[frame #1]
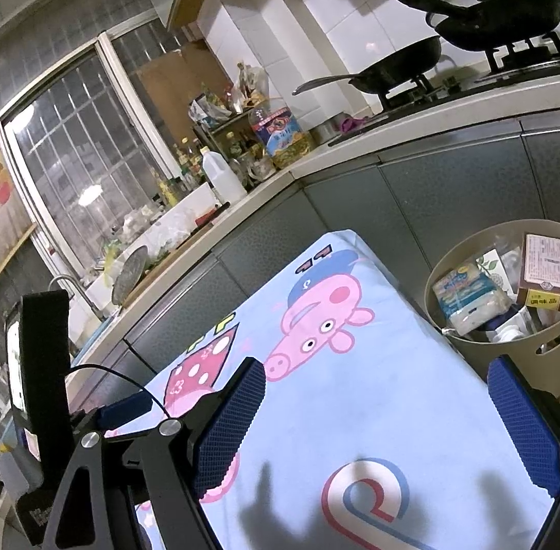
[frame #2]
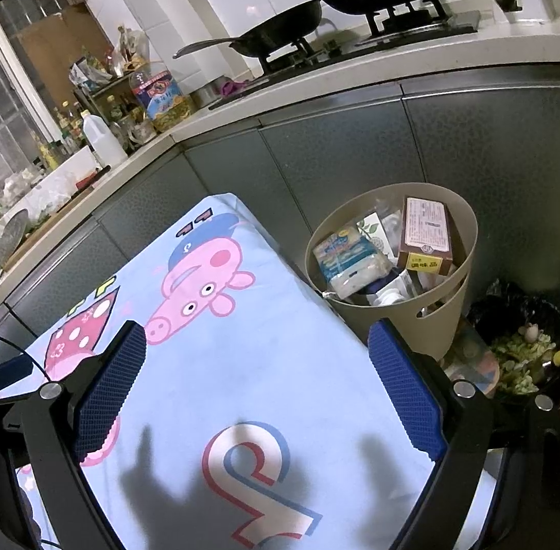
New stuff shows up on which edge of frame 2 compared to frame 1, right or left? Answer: Right
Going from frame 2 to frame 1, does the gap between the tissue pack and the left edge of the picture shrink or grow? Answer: Grow
